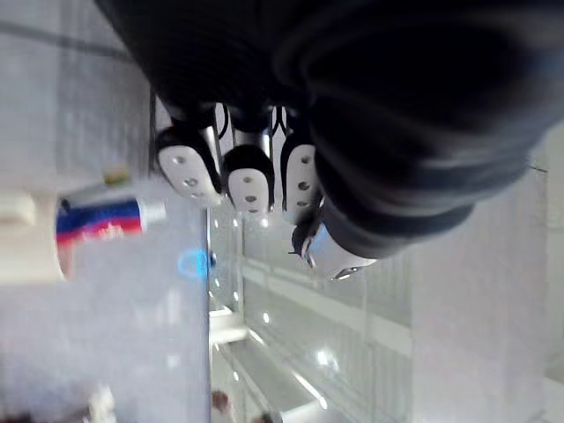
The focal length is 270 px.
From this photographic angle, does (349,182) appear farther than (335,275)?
No

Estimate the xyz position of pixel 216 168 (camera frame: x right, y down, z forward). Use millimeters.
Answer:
(-28, -20, 103)

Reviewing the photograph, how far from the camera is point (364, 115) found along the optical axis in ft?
0.197

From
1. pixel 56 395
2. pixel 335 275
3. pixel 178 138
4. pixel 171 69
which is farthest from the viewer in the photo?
pixel 56 395

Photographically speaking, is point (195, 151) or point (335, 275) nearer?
point (195, 151)

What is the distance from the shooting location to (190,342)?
17.63 inches

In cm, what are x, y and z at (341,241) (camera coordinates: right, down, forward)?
(1.9, 0.8, 9.7)

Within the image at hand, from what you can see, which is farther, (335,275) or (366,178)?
(335,275)

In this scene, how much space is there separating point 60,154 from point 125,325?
25.8 centimetres

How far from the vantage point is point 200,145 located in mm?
89

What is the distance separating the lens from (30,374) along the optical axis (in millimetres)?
334

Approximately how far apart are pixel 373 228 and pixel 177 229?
41.9 centimetres

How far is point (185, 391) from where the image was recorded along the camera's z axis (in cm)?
43.9

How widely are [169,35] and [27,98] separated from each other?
446 mm

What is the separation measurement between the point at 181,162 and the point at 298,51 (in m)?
0.055

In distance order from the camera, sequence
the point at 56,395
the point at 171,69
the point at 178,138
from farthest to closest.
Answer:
the point at 56,395 > the point at 178,138 > the point at 171,69

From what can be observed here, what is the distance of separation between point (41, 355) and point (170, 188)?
0.914ft

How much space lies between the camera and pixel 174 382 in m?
0.431

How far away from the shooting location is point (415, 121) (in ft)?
0.175

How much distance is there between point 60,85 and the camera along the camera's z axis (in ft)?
1.194

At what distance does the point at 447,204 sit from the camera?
7.0cm

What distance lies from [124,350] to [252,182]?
16.81 inches

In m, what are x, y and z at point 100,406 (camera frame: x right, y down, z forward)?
(-0.259, 0.254, 0.366)
